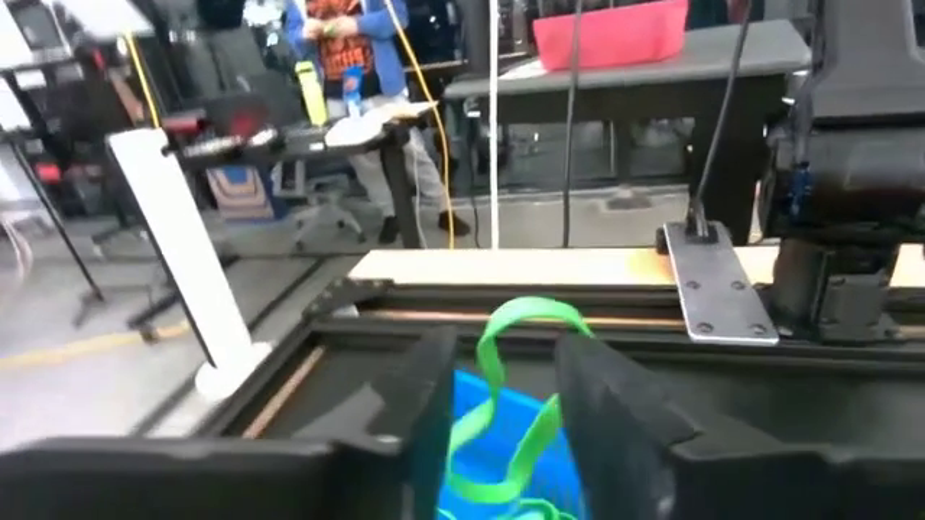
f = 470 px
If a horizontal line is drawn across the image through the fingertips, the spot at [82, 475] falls below it.
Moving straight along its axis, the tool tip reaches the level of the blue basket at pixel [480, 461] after 10 centimetres.
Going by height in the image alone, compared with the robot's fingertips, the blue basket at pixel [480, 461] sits lower.
